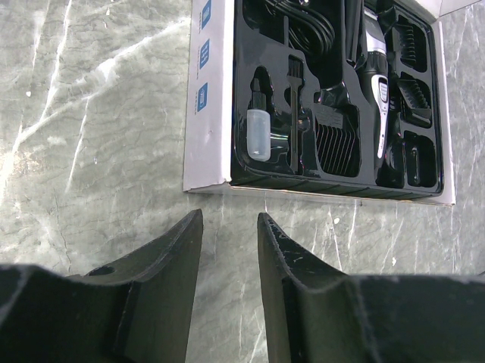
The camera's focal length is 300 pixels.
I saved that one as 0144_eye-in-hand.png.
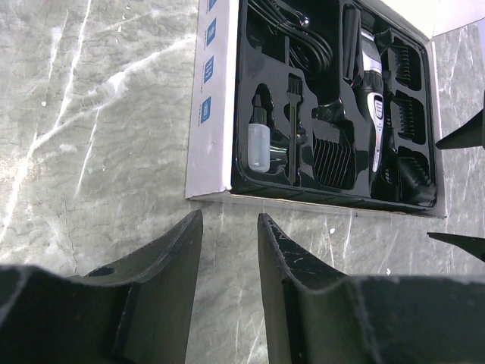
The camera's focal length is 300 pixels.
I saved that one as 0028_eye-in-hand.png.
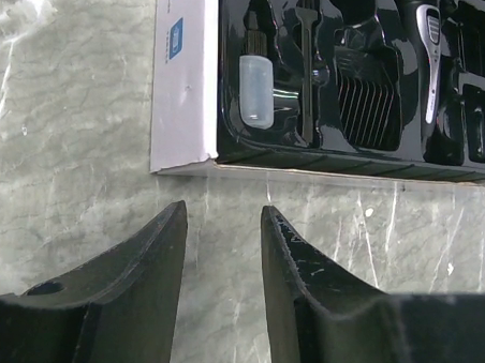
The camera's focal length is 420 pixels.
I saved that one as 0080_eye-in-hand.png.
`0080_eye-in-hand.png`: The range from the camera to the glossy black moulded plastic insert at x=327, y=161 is 199 mm.
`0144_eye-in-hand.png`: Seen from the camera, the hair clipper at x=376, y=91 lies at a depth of 265 mm.
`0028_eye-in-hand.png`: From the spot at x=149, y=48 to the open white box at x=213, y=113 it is 79 mm.
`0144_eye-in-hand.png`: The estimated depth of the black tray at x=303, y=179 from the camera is 193 mm.
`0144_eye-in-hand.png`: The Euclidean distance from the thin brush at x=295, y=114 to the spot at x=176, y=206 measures 104 mm.
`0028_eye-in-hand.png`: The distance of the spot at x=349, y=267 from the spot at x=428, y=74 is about 236 mm.
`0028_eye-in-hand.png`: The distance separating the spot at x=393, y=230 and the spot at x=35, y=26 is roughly 393 mm.
